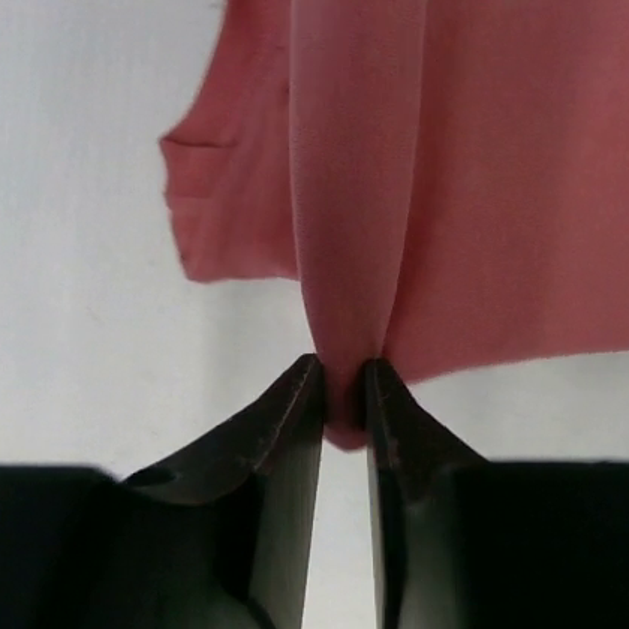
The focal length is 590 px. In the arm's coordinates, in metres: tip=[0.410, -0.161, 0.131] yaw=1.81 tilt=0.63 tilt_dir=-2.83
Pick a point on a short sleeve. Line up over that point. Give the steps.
Short sleeve: pixel (216, 220)
Spot straight below the gripper: (344, 369)
Error right in the image ≈ -0.053 m
Error up in the image ≈ 0.029 m
Image right, in the arm's axes = (cos(yaw), sin(yaw)) = (cos(1.81), sin(1.81)) = (-0.237, 0.972)
Image up, in the arm's axes = (-sin(yaw), cos(yaw)) = (-0.972, -0.237)
Move = error right · image right + error up · image up = -0.053 · (-0.237, 0.972) + 0.029 · (-0.972, -0.237) = (-0.016, -0.058) m
Goal = tip + move = (0.410, -0.161) + (-0.016, -0.058) = (0.394, -0.219) m
Length of the move = √((-0.016)² + (-0.058)²) = 0.060 m
Lined up before moving (within 0.02 m)? 0.060 ≥ 0.02, so no
